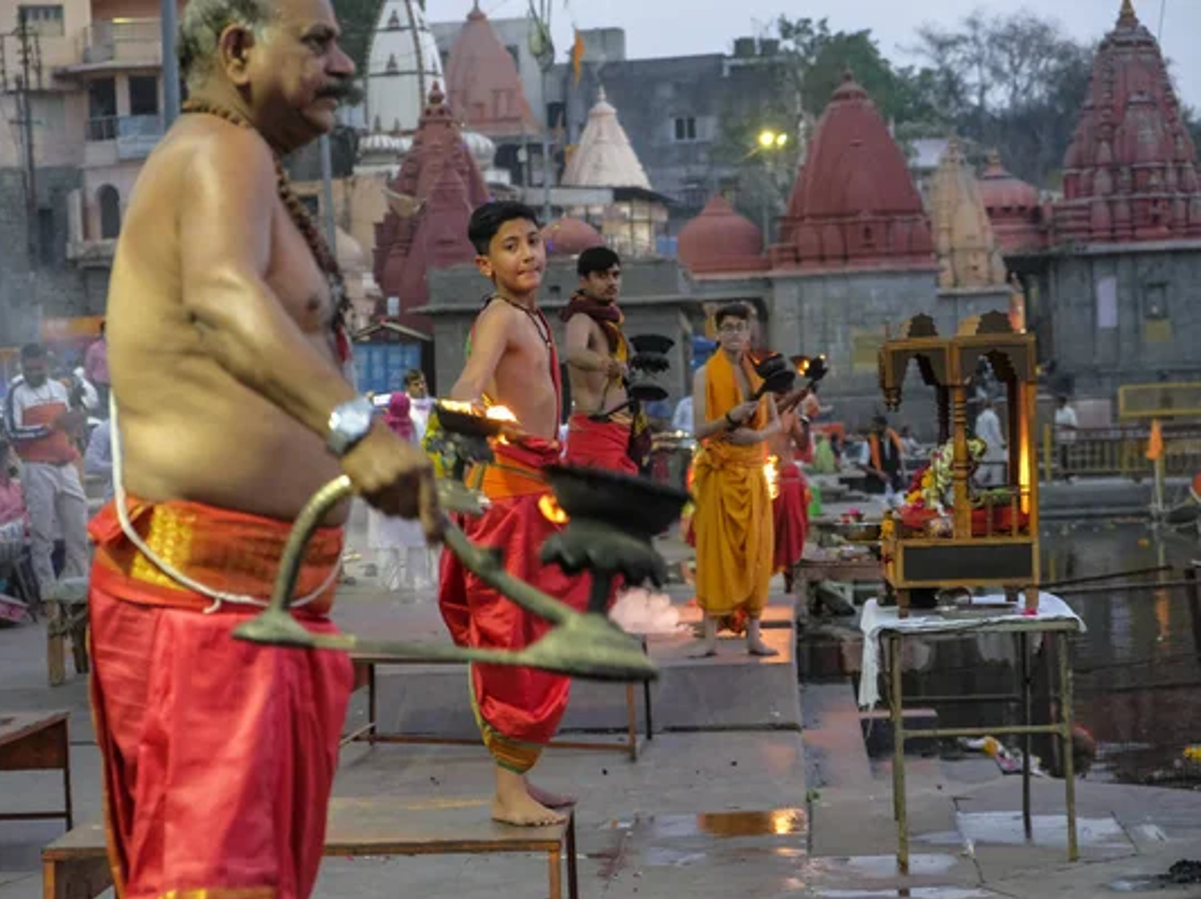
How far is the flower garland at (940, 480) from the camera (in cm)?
809.4
